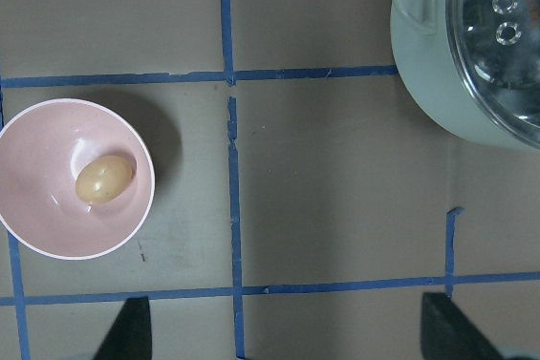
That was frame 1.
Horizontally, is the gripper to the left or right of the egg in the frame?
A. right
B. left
A. right
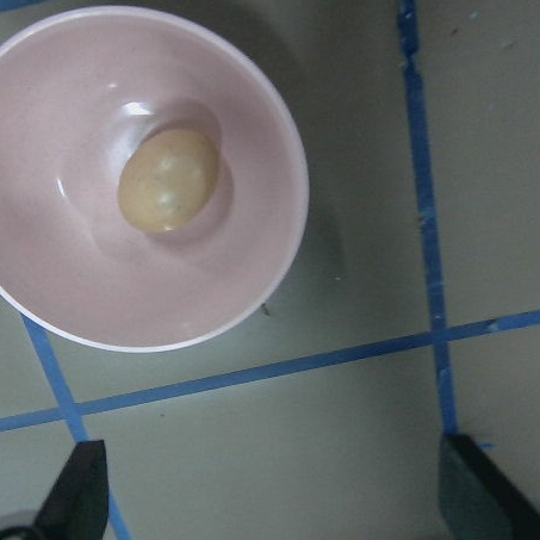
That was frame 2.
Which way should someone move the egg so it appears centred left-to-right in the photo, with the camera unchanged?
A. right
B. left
A. right
